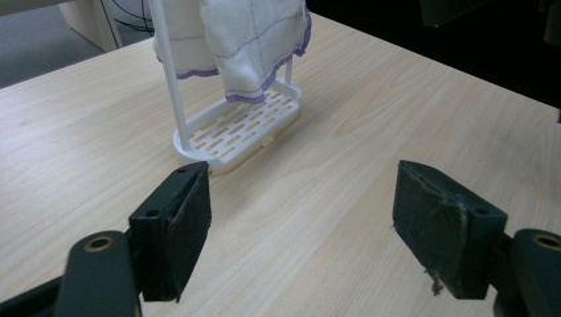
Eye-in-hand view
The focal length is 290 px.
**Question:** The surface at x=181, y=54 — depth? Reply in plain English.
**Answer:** The surface at x=181, y=54 has a depth from the camera of 233 millimeters.

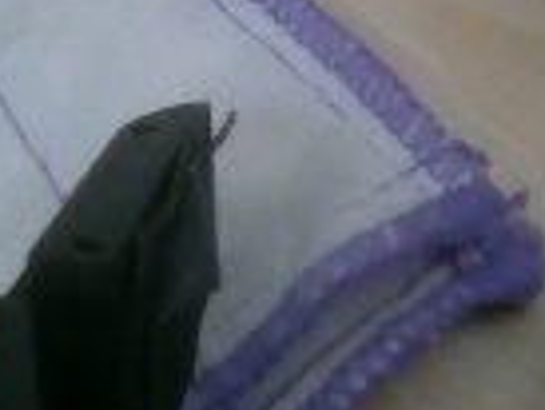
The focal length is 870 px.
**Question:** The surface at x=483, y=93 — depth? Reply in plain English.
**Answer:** The surface at x=483, y=93 has a depth from the camera of 123 millimeters.

